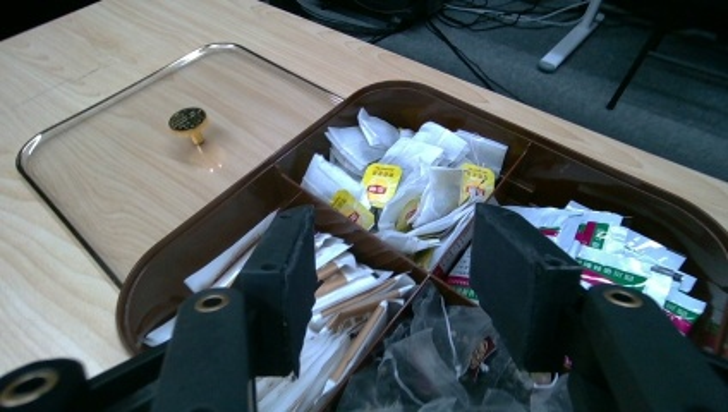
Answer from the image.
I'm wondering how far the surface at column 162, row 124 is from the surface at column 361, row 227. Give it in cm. approx. 25.8 cm
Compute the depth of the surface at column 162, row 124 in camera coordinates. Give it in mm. approx. 363 mm
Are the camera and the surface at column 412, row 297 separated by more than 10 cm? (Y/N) Y
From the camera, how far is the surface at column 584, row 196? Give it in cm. approx. 25.0 cm
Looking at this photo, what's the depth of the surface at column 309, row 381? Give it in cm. approx. 17.7 cm
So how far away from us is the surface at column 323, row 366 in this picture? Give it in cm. approx. 17.9 cm
